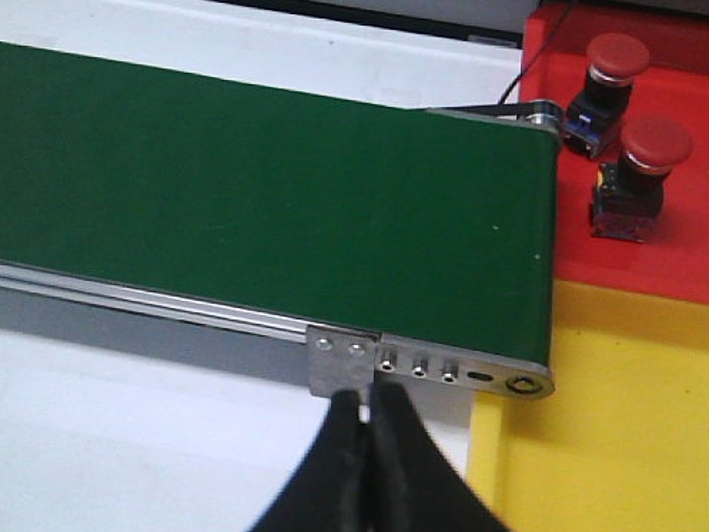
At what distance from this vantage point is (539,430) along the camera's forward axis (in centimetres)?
36.7

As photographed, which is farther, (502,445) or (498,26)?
(498,26)

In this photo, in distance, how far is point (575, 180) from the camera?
469mm

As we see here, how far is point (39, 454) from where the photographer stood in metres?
0.355

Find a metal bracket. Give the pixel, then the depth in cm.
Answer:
(337,362), 34.1 cm

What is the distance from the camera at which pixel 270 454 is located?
359mm

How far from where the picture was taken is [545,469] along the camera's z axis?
1.163ft

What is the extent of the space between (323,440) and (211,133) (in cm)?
31.8

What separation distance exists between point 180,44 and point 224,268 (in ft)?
0.898

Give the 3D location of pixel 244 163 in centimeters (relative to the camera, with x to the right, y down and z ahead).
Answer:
(-5.9, -5.5, 37.6)

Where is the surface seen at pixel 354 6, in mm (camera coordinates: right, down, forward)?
(0, -209, 565)

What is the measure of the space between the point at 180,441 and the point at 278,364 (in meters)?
0.064

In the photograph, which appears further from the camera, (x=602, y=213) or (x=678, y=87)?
(x=678, y=87)

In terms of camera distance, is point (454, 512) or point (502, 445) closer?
point (454, 512)

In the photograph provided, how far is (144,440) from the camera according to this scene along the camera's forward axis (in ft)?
1.184

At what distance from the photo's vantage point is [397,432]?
0.096 m

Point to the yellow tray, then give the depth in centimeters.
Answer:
[668, 469], 35.6 centimeters

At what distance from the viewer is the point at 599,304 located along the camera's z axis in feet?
1.280

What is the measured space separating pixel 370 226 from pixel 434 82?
213 millimetres
